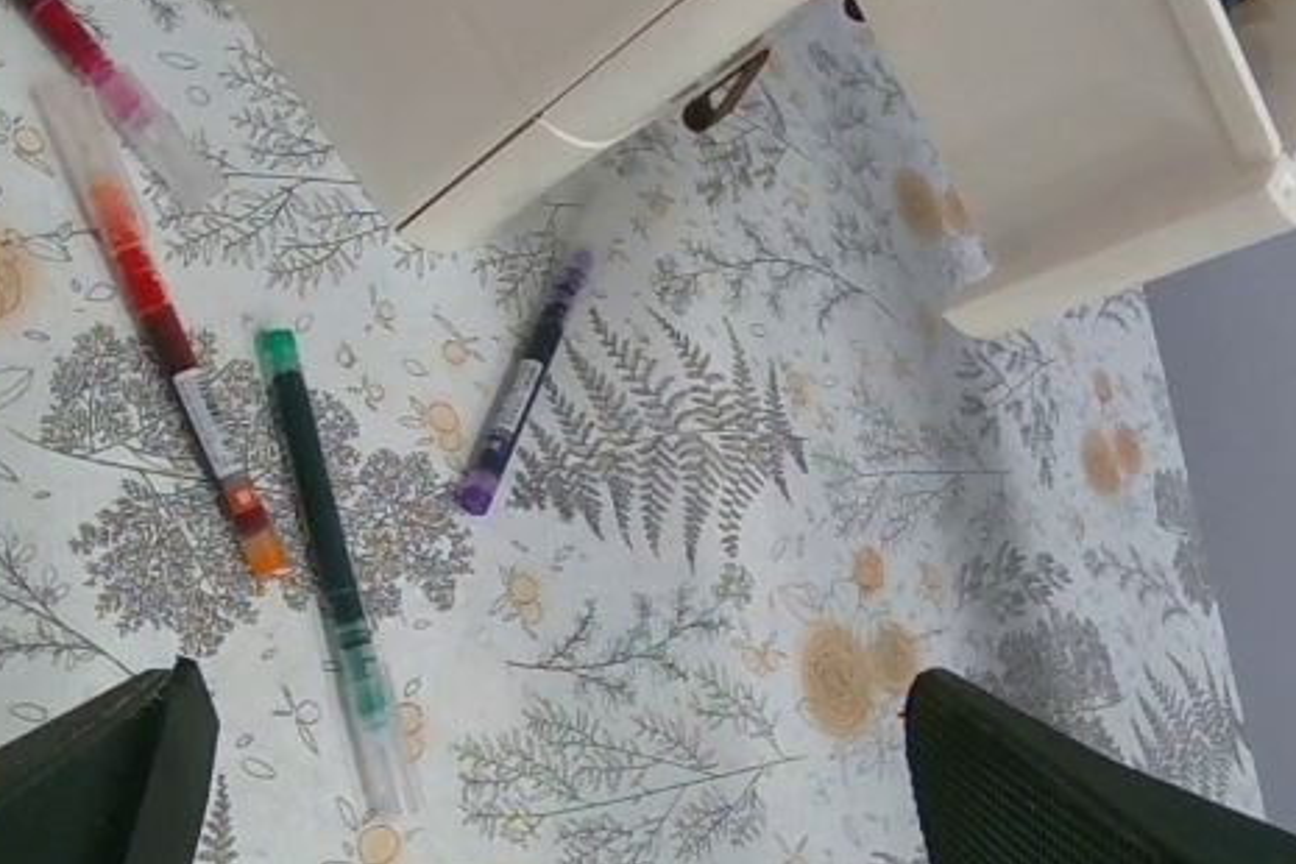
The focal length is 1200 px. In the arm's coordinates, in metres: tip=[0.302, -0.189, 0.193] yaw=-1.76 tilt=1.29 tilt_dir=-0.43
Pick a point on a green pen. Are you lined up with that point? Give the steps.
Green pen: pixel (369, 706)
Spot straight below the gripper: (73, 806)
Gap right in the picture: about 0.074 m
Gap up in the picture: about 0.033 m
Picture right, in the arm's axes = (cos(yaw), sin(yaw)) = (cos(-1.76), sin(-1.76)) = (-0.188, -0.982)
Picture up, in the arm's axes = (-sin(yaw), cos(yaw)) = (0.982, -0.188)
Move = gap right * picture right + gap up * picture up = 0.074 * (-0.188, -0.982) + 0.033 * (0.982, -0.188) = (0.018, -0.079) m
Goal = tip + move = (0.302, -0.189) + (0.018, -0.079) = (0.320, -0.268) m
Distance to move = sqrt(0.018^2 + (-0.079)^2) = 0.081 m
Lined up (within 0.02 m)? 0.081 >= 0.02, so no
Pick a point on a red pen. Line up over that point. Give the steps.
Red pen: pixel (149, 126)
Spot straight below the gripper: (73, 806)
Gap right in the picture: about -0.007 m, ignoring height (the point only appears right of the landing spot because of the viewpoint)
Gap up in the picture: about 0.184 m
Picture right, in the arm's axes = (cos(yaw), sin(yaw)) = (cos(-1.76), sin(-1.76)) = (-0.188, -0.982)
Picture up, in the arm's axes = (-sin(yaw), cos(yaw)) = (0.982, -0.188)
Move = gap right * picture right + gap up * picture up = -0.007 * (-0.188, -0.982) + 0.184 * (0.982, -0.188) = (0.182, -0.028) m
Goal = tip + move = (0.302, -0.189) + (0.182, -0.028) = (0.484, -0.217) m
Distance to move = sqrt(0.182^2 + (-0.028)^2) = 0.184 m
Lined up already (within 0.02 m)? 0.184 >= 0.02, so no
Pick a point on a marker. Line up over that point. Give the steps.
Marker: pixel (525, 380)
Spot straight below the gripper: (73, 806)
Gap right in the picture: about 0.123 m
Gap up in the picture: about 0.145 m
Picture right, in the arm's axes = (cos(yaw), sin(yaw)) = (cos(-1.76), sin(-1.76)) = (-0.188, -0.982)
Picture up, in the arm's axes = (-sin(yaw), cos(yaw)) = (0.982, -0.188)
Move = gap right * picture right + gap up * picture up = 0.123 * (-0.188, -0.982) + 0.145 * (0.982, -0.188) = (0.119, -0.148) m
Goal = tip + move = (0.302, -0.189) + (0.119, -0.148) = (0.421, -0.337) m
Distance to move = sqrt(0.119^2 + (-0.148)^2) = 0.190 m
Lined up already (within 0.02 m)? 0.190 >= 0.02, so no
